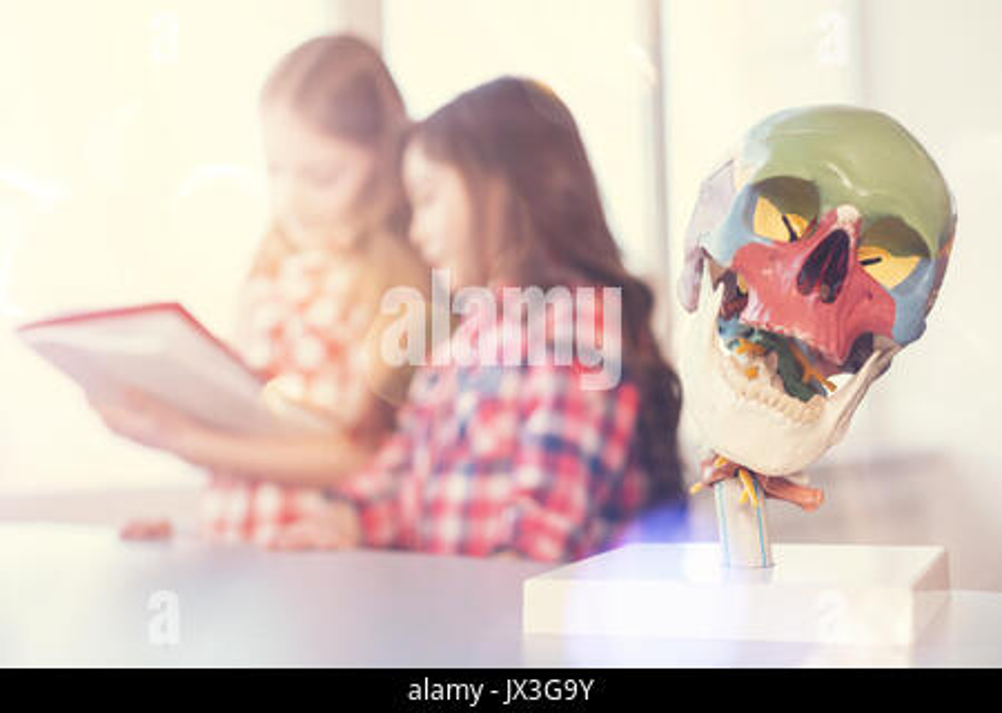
Of the anatomical skull model @ <804, 295> and the open book @ <165, 366>, the lower depth value goes to the anatomical skull model.
Edge to edge, the anatomical skull model @ <804, 295> spans seventeen centimetres.
The maximum extent of the anatomical skull model @ <804, 295> is roughly thirty-two centimetres.
Seen from the camera, of the white display stand @ <742, 593> and the girl with long brown hair @ <513, 368> the further one is the girl with long brown hair.
The blue and red plaid shirt @ <506, 453> lies at roughly two hundred eight centimetres from the camera.
